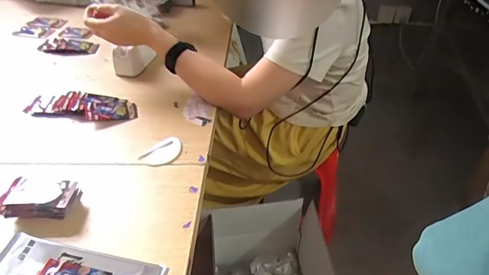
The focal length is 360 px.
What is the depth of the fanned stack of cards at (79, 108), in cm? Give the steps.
Endpoints: (26, 106), (137, 115)
Real span ≈ 21.1 cm
Apparent span = √((137 − 26)² + (115 − 106)²) = 111 px
Distance from the camera = focal length × real span ÷ apparent span = 360 × 21.1 ÷ 111 = 68.4 cm
